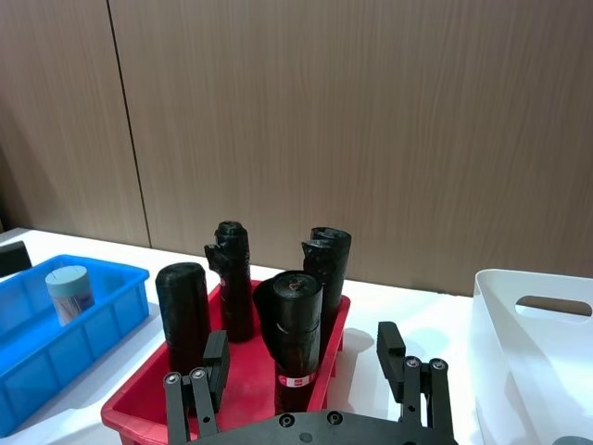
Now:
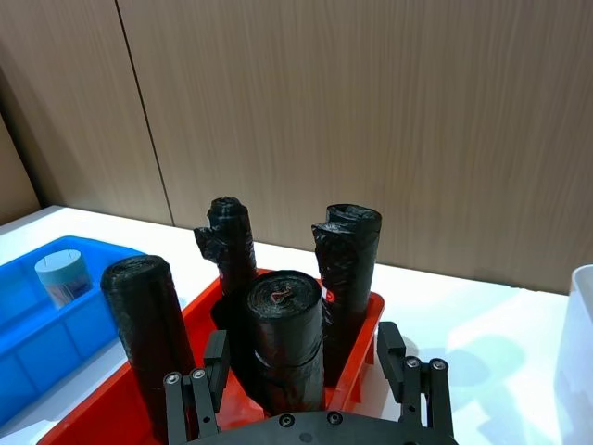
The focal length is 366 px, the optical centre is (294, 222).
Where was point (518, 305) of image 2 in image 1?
[443, 306]
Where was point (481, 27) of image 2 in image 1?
[413, 104]
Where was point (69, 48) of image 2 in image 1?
[62, 85]
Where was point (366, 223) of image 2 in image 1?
[341, 240]
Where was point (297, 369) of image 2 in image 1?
[307, 334]
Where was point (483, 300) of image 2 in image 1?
[418, 304]
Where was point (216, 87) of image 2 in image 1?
[204, 130]
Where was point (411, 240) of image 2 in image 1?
[364, 258]
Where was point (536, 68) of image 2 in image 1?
[450, 135]
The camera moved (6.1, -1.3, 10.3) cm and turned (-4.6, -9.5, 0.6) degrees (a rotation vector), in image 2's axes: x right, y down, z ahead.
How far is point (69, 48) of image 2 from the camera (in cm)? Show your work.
Match in image 1: (62, 85)
Lens distortion: small
Corrected for the turn = (62, 85) rotated by (4.6, 9.5, -0.6) degrees = (132, 66)
Shift in x = 132 - 69 = 63 px
Pixels from centre = 132 - 294 = -162 px
Depth = (focal length · move right - pixels from centre · move ahead) / shift = (366 · 6.1 - (-162) · 10.3) / 63 = (2232.6 - (-1668.6)) / 63 = 3901.2 / 63 = 61.9 cm
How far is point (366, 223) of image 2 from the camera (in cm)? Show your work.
Match in image 1: (341, 240)
Lens distortion: small
Corrected for the turn = (341, 240) rotated by (4.6, 9.5, -0.6) degrees = (405, 210)
Shift in x = 405 - 366 = 39 px
Pixels from centre = 405 - 294 = 111 px
Depth = (focal length · move right - pixels from centre · move ahead) / shift = (366 · 6.1 - 111 · 10.3) / 39 = (2232.6 - 1143.3) / 39 = 1089.3 / 39 = 27.9 cm
